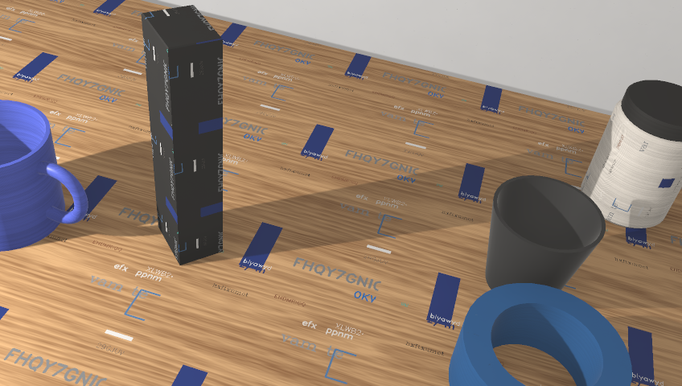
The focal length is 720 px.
**Question:** Depth reading at the cup seen at <543, 224>?
[a] 108.1 cm
[b] 59.7 cm
[c] 18.2 cm
[d] 32.9 cm
**Answer:** [b]

**Question:** Is the mug seen at <32, 179> in excess of 40 cm from the lens?
[a] Yes
[b] No
**Answer:** [a]

**Question:** Guess how far the box seen at <186, 129> is from the lens.
[a] 89.7 cm
[b] 48.8 cm
**Answer:** [b]

**Question:** How much distance separates the camera from the jar seen at <639, 157>?
[a] 119.7 cm
[b] 61.0 cm
**Answer:** [b]

**Question:** At what distance from the camera does the spot at pixel <59, 195> appear?
[a] 40.5 cm
[b] 58.3 cm
[c] 83.7 cm
**Answer:** [b]

